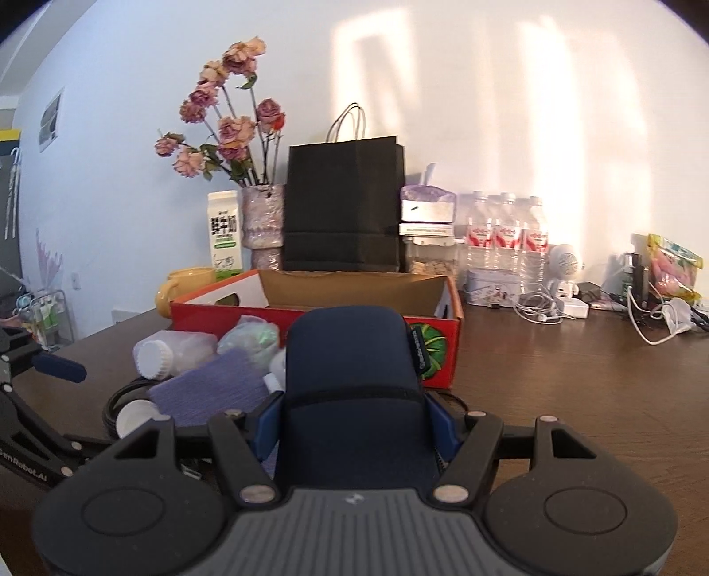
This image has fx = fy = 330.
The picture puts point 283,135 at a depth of seventy-four centimetres.
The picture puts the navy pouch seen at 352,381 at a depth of thirteen centimetres.
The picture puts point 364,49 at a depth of sixty-two centimetres.
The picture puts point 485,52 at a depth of fifty-four centimetres.
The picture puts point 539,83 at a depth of fifty-three centimetres.
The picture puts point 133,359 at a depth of thirty-seven centimetres.
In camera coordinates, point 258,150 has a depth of seventy-one centimetres.
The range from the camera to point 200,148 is sixty-six centimetres.
